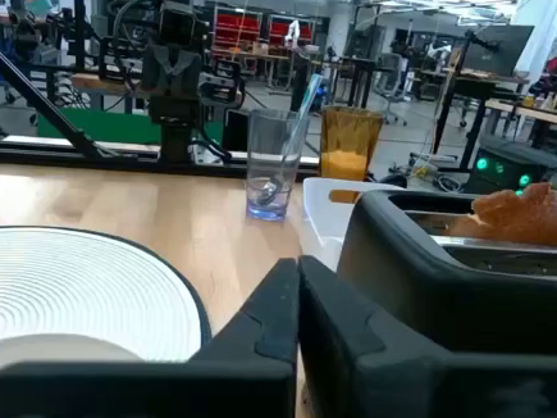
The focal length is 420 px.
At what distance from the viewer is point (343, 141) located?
25.05 inches

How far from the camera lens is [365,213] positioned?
25.8cm

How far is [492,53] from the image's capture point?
4338mm

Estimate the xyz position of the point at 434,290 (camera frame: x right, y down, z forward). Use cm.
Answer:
(6.8, 3.6, 18.8)

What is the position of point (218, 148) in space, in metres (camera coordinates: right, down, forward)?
(-0.118, -0.118, 0.807)

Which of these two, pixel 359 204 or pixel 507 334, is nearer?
pixel 507 334

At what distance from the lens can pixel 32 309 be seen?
0.35 metres

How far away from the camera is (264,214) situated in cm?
61.5

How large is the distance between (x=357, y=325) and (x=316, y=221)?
0.49 meters

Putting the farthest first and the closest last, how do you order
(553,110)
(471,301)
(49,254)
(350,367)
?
1. (553,110)
2. (49,254)
3. (471,301)
4. (350,367)

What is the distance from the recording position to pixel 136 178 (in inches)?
27.94

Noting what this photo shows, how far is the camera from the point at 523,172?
3.49m

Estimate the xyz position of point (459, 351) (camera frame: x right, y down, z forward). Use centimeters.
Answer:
(7.9, 6.3, 18.8)

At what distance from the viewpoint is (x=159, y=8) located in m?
0.58

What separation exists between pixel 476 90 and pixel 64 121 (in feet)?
14.48

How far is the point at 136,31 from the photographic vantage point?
1.857 feet

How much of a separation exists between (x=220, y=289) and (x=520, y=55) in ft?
15.34

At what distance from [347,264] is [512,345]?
4.34 inches

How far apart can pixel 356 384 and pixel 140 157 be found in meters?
0.77

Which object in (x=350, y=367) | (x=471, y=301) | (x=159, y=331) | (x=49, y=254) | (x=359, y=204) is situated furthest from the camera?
(x=49, y=254)

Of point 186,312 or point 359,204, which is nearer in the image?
point 359,204

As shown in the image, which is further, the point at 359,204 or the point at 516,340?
the point at 359,204

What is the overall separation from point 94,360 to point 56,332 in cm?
5.2
